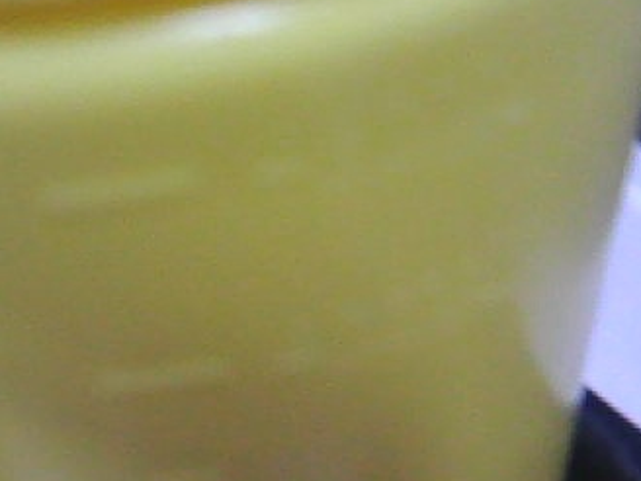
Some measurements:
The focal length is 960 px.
**Question:** Would the spot at (x=640, y=292) be farther from the viewpoint than the yellow bottle wall @ (x=192, y=264)?
**Answer:** Yes.

**Question:** Compute the depth of the spot at (x=450, y=325) in camera coordinates. Report lengths in inches.
**Answer:** 3.0 in.

**Question:** How much further away from here is the spot at (x=348, y=401) than the spot at (x=131, y=188) in inches?
**Answer:** 0.8 in.

**Question:** How distant is the yellow bottle wall @ (x=192, y=264) from the spot at (x=444, y=474) in inches?
**Answer:** 1.2 in.

**Question:** Tell me the distance from the viewpoint to the spot at (x=444, y=474). Report lengths in inches.
**Answer:** 2.8 in.

**Question:** Please determine how far apart the spot at (x=348, y=401) and the spot at (x=276, y=163) are. Report lengths in inches.
**Answer:** 0.9 in.

**Question:** Where along the depth axis is the spot at (x=276, y=163), counting from the camera in inches?
**Answer:** 1.9 in.

